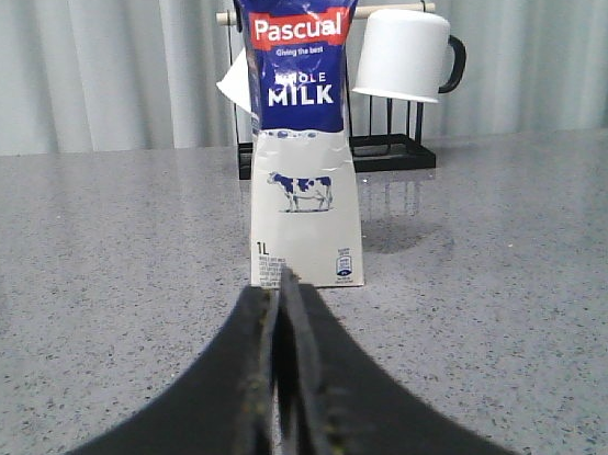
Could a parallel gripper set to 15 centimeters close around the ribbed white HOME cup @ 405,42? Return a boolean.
True

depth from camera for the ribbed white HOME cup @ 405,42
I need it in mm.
About 543 millimeters from the camera.

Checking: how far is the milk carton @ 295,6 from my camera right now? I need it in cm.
Roughly 29.7 centimeters.

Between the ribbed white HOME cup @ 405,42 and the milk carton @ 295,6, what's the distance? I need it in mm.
~277 millimeters

